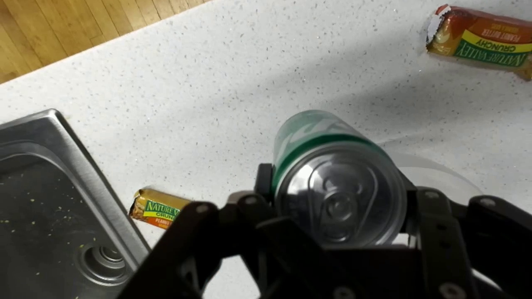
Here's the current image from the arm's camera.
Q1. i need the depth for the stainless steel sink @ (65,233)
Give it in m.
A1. 0.570 m

